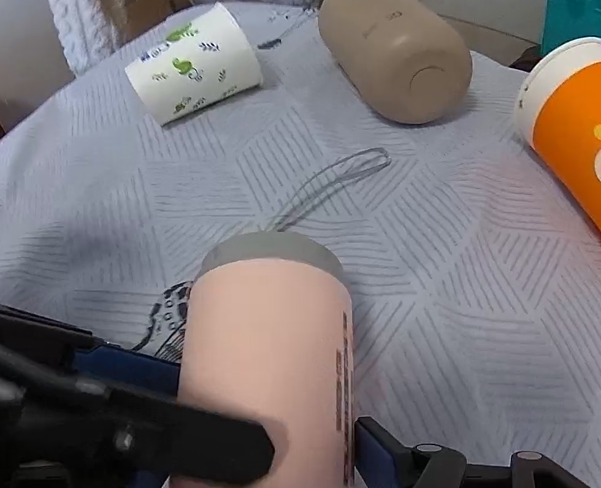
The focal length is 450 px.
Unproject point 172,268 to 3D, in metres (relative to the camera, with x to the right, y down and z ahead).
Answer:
(-0.066, 0.012, 0.231)

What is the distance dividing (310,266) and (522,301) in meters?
0.123

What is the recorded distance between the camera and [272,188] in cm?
26.3

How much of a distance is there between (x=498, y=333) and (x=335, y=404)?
110 mm

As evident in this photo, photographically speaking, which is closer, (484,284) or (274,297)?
(274,297)

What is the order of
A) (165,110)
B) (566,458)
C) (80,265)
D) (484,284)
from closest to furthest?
(566,458)
(484,284)
(80,265)
(165,110)

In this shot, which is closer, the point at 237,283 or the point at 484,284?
the point at 237,283

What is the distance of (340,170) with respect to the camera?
26.7cm

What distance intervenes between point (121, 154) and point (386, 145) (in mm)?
180

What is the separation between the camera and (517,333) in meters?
0.192

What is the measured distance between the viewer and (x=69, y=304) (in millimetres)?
221

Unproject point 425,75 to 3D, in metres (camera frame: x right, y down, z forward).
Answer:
(0.075, -0.103, 0.254)

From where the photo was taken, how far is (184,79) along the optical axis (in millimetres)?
286

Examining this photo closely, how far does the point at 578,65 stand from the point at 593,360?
15.4 centimetres

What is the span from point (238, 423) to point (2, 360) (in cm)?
5.5

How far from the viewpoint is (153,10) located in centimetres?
128.8

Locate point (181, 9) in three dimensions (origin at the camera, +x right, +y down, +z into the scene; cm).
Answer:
(-37.1, -80.1, 135.0)

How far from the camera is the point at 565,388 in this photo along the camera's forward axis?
0.566 feet

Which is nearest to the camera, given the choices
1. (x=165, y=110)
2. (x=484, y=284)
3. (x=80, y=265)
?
(x=484, y=284)

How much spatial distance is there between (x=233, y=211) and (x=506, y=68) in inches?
10.31

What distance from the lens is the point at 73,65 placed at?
2.900ft

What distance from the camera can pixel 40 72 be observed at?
1263 mm

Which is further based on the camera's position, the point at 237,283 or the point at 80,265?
the point at 80,265
